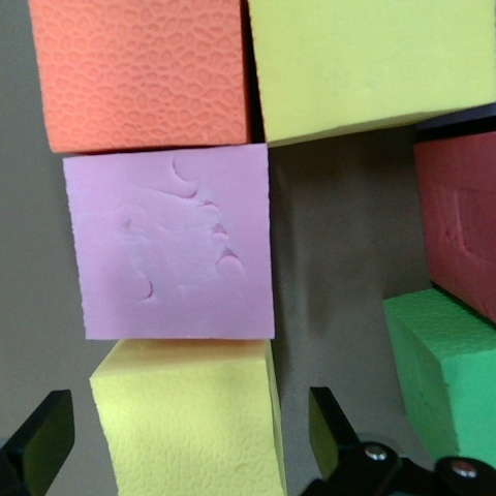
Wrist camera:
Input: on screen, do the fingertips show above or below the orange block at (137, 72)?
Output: below
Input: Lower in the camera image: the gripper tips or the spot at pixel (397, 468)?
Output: the spot at pixel (397, 468)
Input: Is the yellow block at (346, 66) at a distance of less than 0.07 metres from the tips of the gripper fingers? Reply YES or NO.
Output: NO
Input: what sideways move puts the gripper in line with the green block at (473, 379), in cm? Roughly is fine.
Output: right 9
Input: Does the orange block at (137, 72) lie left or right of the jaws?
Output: left
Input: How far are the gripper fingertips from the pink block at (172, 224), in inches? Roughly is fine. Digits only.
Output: 3
